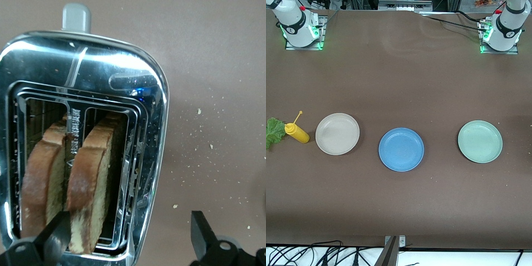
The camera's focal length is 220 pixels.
From the gripper's perspective, how far above or below its aim is the toaster at (82, 61)? (in cm)
Answer: Roughly 11.9 cm up.
Horizontal alignment with the toaster at (82, 61) requires moving which way, left or right?
Answer: I'm going with left.
how far do the fingers have to go forward to get to the toaster at (82, 61)
(in cm)
Answer: It's 1.2 cm.
